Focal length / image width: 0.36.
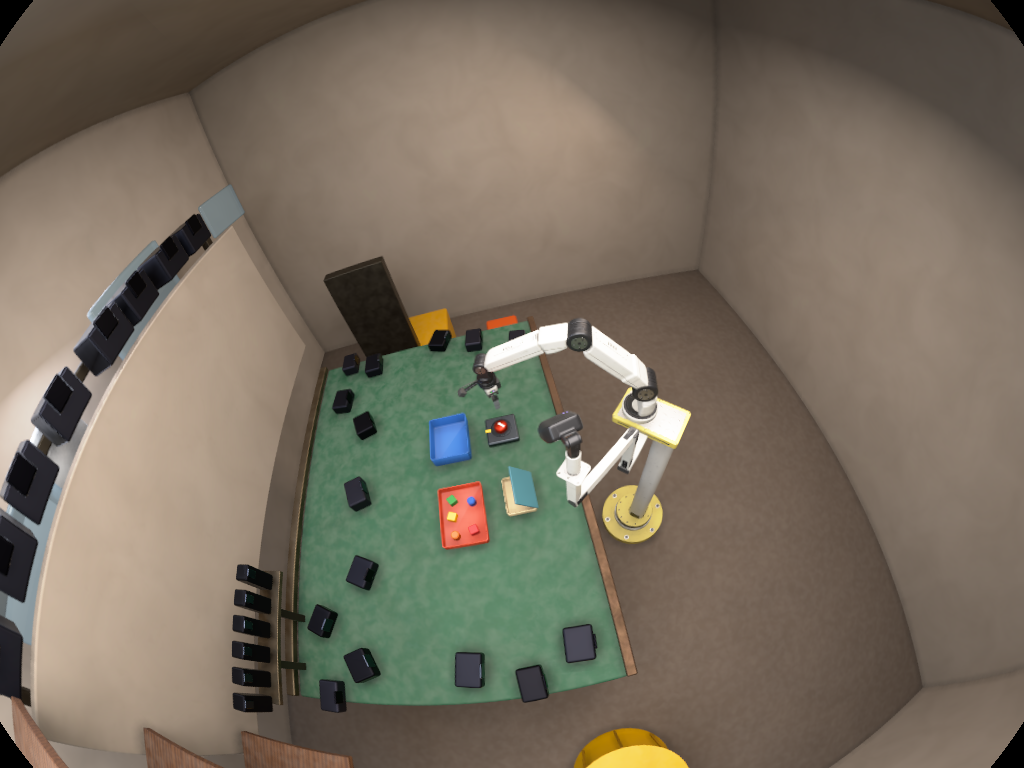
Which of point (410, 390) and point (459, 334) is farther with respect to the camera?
point (459, 334)

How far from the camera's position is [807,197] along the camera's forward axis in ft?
5.457

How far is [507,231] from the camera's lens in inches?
113.84

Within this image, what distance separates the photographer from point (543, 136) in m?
2.314

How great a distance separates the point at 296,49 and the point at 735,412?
4.012m

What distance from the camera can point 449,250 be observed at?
115.55 inches

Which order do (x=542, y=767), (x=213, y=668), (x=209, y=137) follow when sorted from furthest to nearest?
(x=209, y=137) > (x=542, y=767) > (x=213, y=668)

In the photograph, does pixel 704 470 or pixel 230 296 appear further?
pixel 704 470

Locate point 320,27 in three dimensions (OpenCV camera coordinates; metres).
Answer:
(-1.257, -2.341, 1.373)

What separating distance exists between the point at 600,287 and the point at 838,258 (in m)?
2.208

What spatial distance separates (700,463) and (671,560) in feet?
2.214

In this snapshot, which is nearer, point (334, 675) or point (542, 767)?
point (334, 675)

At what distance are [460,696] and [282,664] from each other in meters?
0.634

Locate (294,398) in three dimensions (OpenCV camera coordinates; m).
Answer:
(-1.841, 0.123, 2.760)

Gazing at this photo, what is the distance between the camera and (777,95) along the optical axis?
58.08 inches

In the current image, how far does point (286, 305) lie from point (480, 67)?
8.271 ft

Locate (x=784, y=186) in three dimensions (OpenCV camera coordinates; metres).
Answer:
(1.910, -1.385, 1.835)

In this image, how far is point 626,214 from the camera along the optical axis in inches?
114.23

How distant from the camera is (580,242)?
3068 millimetres

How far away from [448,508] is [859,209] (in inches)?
105.47

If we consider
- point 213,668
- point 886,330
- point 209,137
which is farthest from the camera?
point 209,137

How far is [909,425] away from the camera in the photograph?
1.221 meters

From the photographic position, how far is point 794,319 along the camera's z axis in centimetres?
218.2
